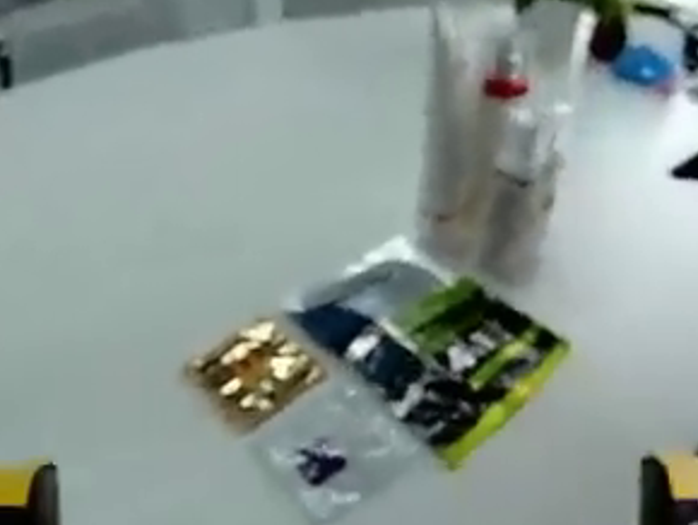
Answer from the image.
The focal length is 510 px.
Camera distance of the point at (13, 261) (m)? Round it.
around 0.37 m
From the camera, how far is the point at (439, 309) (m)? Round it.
around 0.33 m
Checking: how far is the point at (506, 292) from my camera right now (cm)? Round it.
around 35 cm
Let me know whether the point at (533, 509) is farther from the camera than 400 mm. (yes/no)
no
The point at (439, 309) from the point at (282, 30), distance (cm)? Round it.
around 99 cm
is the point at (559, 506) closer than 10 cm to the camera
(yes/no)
no
